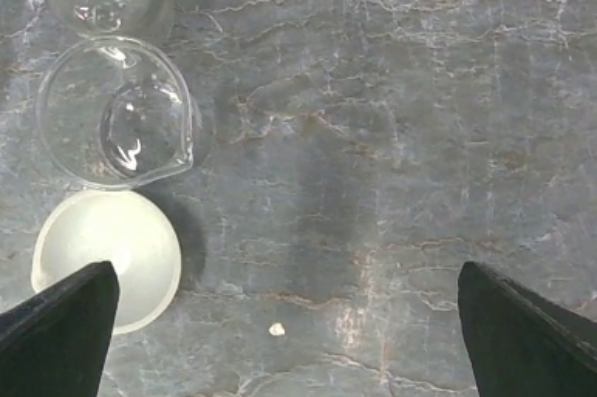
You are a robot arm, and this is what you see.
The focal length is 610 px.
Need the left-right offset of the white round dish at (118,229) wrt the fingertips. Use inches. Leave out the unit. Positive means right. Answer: -3
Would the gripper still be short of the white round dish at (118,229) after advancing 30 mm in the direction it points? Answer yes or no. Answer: Yes
